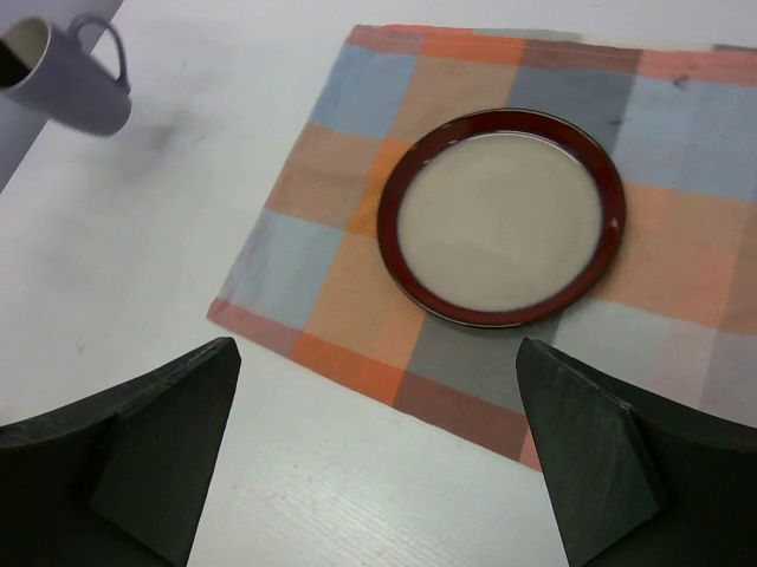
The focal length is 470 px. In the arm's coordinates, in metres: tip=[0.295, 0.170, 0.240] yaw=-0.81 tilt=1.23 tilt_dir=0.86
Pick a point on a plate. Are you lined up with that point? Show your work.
Plate: pixel (503, 207)
Where the gripper would land if it went straight down: (465, 411)
Gap right in the picture ≈ 0.045 m
Gap up in the picture ≈ 0.172 m
Picture right, in the arm's axes = (cos(yaw), sin(yaw)) = (cos(-0.81), sin(-0.81)) = (0.689, -0.724)
Picture up, in the arm's axes = (-sin(yaw), cos(yaw)) = (0.724, 0.689)
Move = gap right × picture right + gap up × picture up = 0.045 × (0.689, -0.724) + 0.172 × (0.724, 0.689) = (0.156, 0.086) m
Target = tip + move = (0.295, 0.170) + (0.156, 0.086) = (0.451, 0.256) m
Length of the move = √(0.156² + 0.086²) = 0.178 m
Lined up (within 0.02 m)? 0.178 ≥ 0.02, so no
